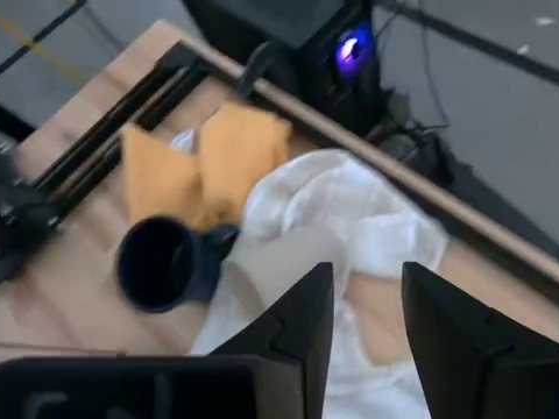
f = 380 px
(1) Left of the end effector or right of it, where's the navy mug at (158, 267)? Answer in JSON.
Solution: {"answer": "left"}
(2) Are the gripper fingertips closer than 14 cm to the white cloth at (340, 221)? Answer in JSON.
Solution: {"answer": false}
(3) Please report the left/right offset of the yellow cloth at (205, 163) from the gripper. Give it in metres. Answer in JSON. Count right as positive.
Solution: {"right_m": -0.177}
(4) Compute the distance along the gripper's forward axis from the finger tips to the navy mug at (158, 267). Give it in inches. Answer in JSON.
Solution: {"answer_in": 11.3}
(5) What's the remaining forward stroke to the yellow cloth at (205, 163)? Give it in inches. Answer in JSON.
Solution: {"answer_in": 14.7}
